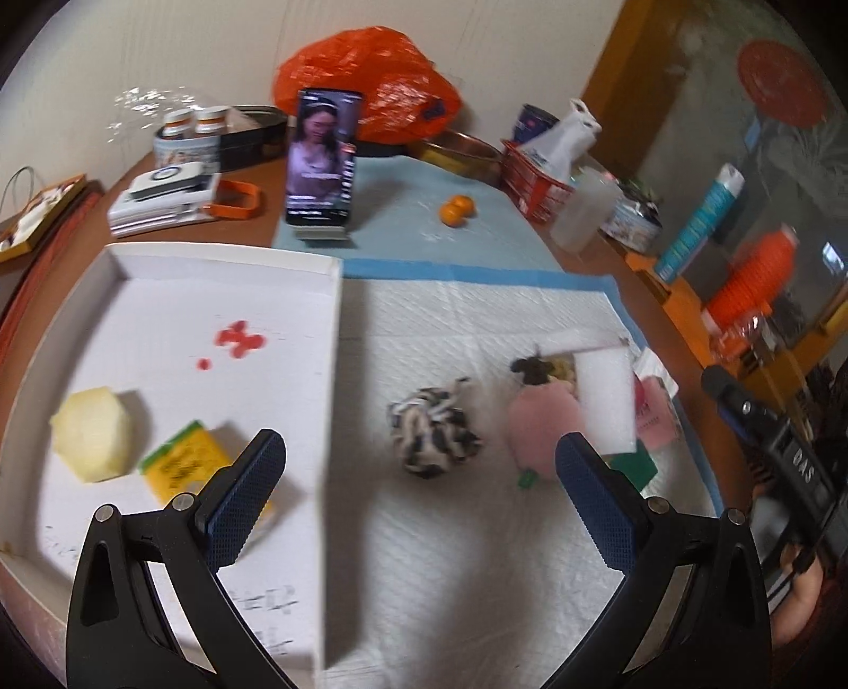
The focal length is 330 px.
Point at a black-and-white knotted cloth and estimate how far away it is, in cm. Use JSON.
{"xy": [432, 440], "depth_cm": 19.1}
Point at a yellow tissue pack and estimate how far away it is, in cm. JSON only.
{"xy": [186, 467], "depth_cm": 13.6}
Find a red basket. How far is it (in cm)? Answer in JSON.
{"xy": [536, 183], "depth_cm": 48.4}
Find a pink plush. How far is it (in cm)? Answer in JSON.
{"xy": [541, 424], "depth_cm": 22.0}
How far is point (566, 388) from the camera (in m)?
0.25
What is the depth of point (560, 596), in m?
0.17
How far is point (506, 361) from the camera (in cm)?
29.5
